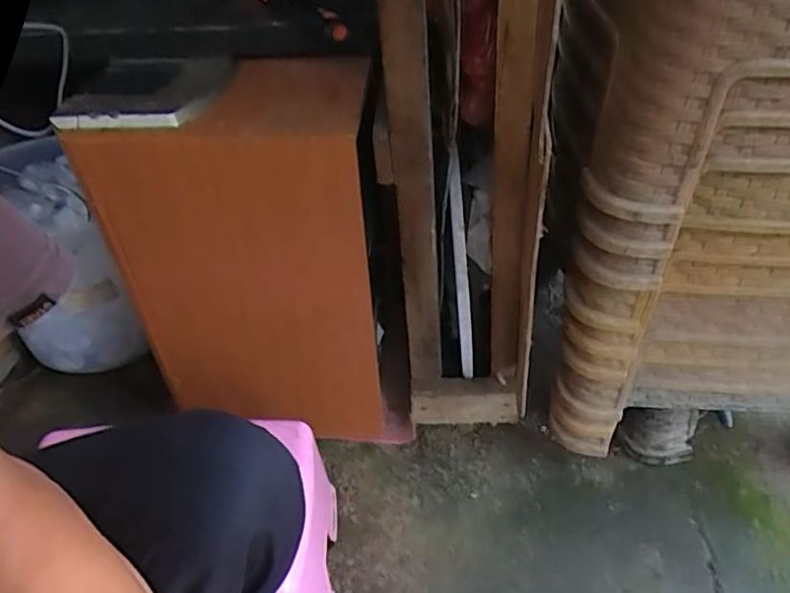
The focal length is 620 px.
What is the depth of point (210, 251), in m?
0.578
